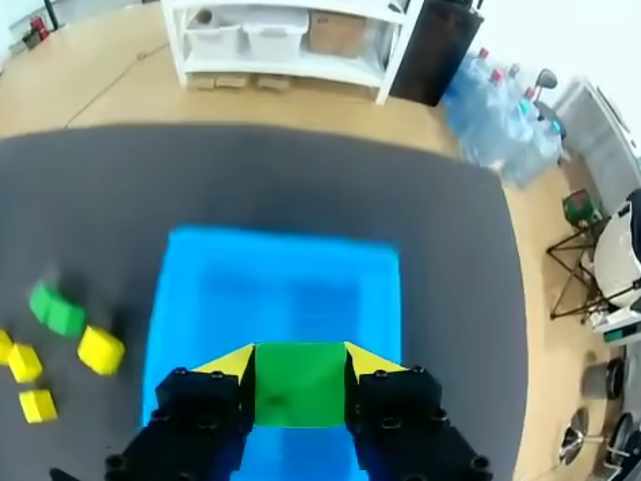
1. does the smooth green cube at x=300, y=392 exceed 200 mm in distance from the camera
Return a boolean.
False
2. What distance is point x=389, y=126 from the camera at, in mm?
Approximately 1350 mm.
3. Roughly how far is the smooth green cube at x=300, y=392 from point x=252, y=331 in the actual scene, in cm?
Approximately 14.6 cm.
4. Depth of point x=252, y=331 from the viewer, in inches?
Approximately 9.3 in.
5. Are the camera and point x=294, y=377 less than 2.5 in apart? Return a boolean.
False
